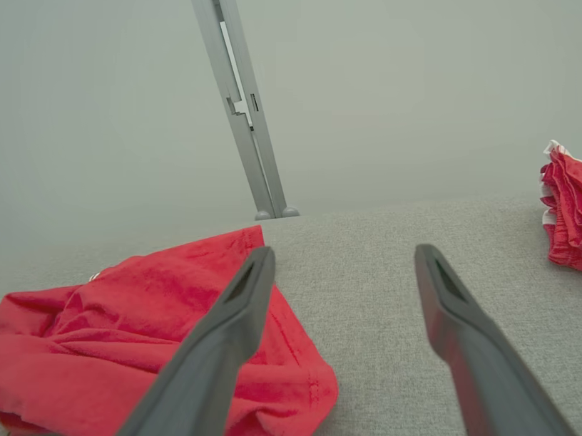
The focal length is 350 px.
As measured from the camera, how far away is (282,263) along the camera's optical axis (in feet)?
1.233

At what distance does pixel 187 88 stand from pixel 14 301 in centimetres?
56.3

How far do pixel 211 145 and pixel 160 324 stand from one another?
1.950 feet

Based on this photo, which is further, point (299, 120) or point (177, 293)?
point (299, 120)

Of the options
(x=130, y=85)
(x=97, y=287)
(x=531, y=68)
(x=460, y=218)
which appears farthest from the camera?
(x=130, y=85)

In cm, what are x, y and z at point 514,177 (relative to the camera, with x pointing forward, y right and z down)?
(72.1, 48.8, -9.0)

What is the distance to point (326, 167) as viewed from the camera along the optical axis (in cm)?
78.6

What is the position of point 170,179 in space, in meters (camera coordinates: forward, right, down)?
(0.865, -0.278, -0.089)

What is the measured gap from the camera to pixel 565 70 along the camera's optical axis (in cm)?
61.3

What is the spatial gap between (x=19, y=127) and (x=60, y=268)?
554 mm

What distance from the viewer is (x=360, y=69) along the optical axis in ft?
2.239

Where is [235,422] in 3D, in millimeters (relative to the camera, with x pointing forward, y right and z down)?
(185, -29, 108)

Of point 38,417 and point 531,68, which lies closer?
point 38,417

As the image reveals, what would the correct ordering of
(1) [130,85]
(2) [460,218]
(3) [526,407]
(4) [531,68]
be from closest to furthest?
(3) [526,407] → (2) [460,218] → (4) [531,68] → (1) [130,85]

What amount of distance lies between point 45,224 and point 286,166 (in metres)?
0.665

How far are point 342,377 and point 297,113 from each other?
605 millimetres

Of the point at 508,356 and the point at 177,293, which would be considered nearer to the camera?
the point at 508,356

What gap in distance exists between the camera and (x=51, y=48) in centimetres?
77.1

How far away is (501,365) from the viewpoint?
0.209 ft

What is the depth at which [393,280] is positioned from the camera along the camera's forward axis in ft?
1.014

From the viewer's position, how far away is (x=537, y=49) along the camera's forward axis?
608 mm

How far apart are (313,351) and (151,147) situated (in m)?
0.713

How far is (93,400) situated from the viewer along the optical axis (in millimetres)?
215
